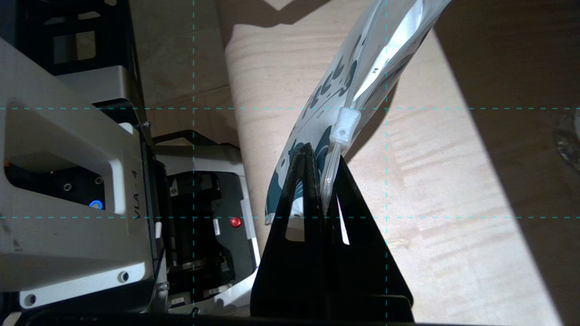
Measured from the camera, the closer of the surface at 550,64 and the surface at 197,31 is the surface at 550,64.
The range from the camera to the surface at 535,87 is 26.9 cm.
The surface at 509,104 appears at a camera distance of 26.5 cm.
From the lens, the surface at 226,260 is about 79.9 cm away.
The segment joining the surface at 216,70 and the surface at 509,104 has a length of 113.5 cm.
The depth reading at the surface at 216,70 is 121.8 cm.
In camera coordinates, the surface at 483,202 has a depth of 24.0 cm.
